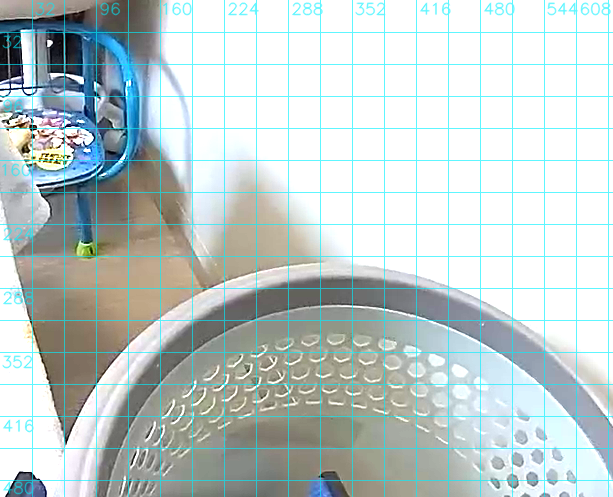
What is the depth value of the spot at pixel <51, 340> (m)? 0.777 m
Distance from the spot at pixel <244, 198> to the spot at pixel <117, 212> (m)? 0.372 m
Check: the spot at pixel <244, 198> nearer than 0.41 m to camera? no
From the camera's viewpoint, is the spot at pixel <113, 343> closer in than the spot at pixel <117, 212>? yes
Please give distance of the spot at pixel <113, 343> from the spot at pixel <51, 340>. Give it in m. 0.095 m
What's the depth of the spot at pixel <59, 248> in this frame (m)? 0.918 m
